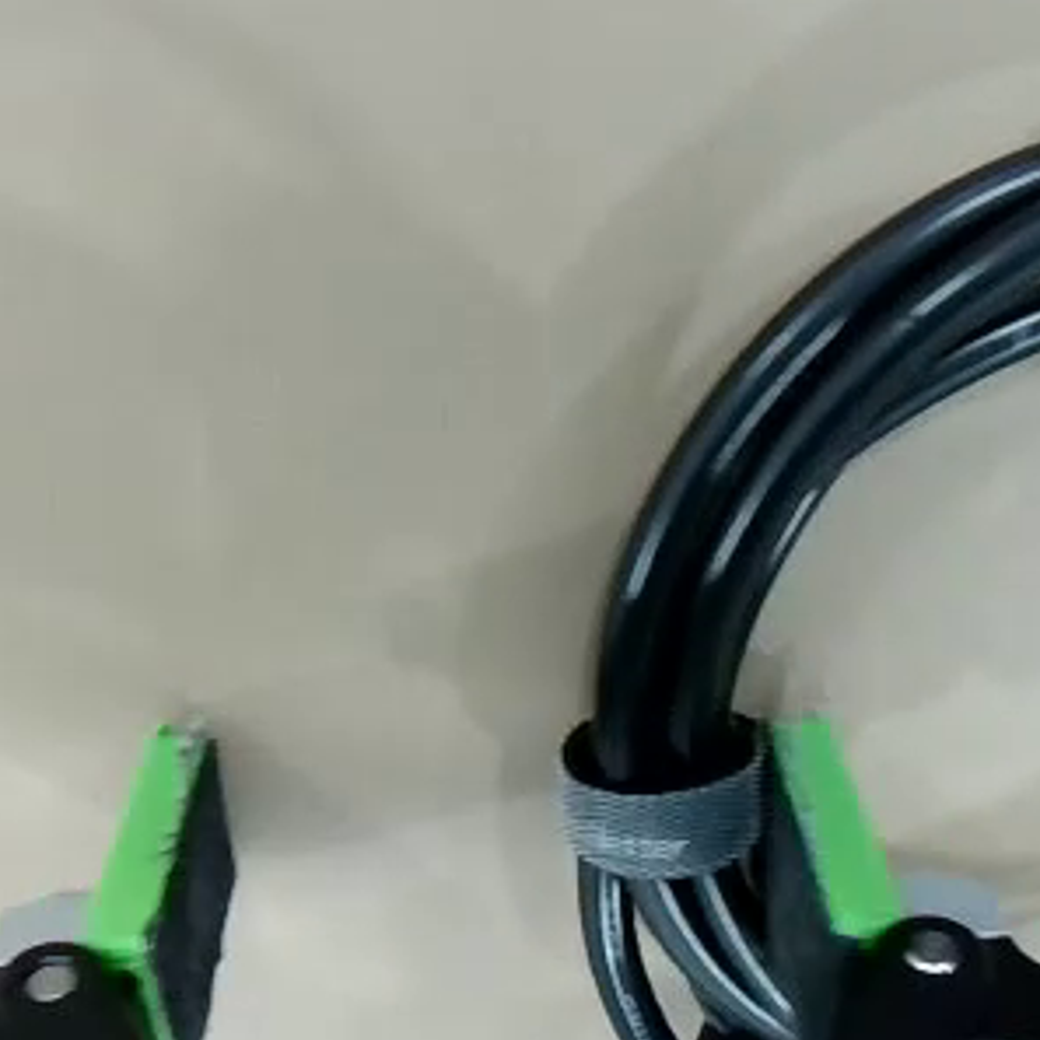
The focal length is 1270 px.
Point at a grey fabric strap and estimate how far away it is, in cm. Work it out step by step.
Position in the image: (646, 835)
Opposite edges: (564, 829), (759, 810)
Size in the image = sqrt((759 - 564)^2 + (829 - 810)^2) = 196 px
Actual size ≈ 2.2 cm
Depth = focal length * actual size / size in the image = 1270 * 2.2 / 196 = 14.3 cm
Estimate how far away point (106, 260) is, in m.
0.125
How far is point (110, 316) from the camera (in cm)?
12.8
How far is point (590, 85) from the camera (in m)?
0.121
